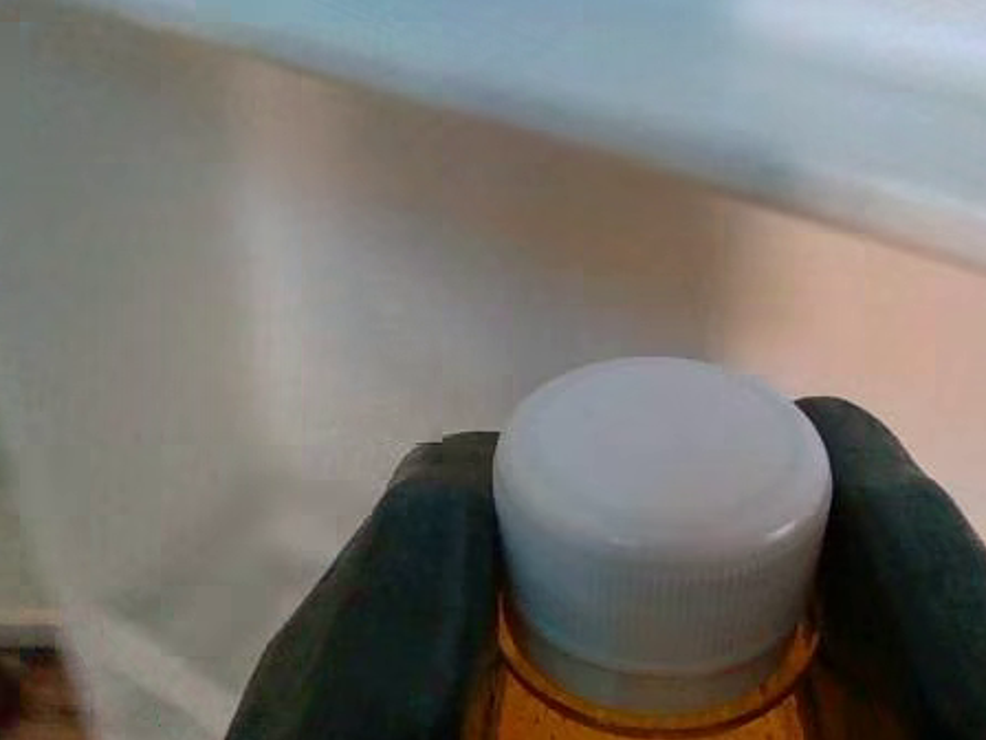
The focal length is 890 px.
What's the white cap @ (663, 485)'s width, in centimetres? Probably around 2.5 centimetres.
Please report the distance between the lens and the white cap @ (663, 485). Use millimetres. Its depth is about 71 millimetres.
